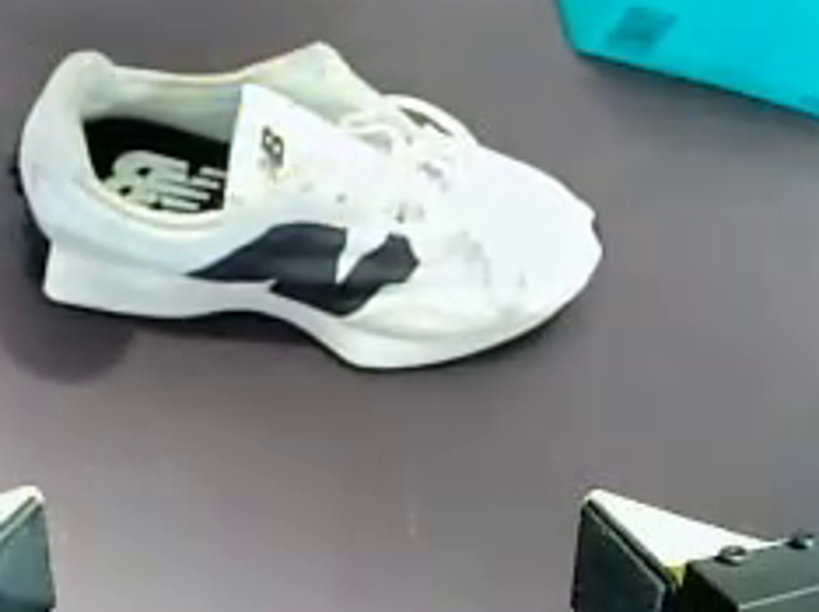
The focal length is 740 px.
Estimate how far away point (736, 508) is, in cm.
36.8
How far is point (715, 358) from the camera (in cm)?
41.3
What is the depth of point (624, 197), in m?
0.46
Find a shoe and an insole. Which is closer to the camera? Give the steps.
Shoe: at (316, 201), depth ≈ 29.6 cm
Insole: at (162, 166), depth ≈ 34.2 cm
Compare the depths: 29.6 < 34.2
Closer: shoe
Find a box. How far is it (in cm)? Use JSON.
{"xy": [782, 8], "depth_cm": 44.6}
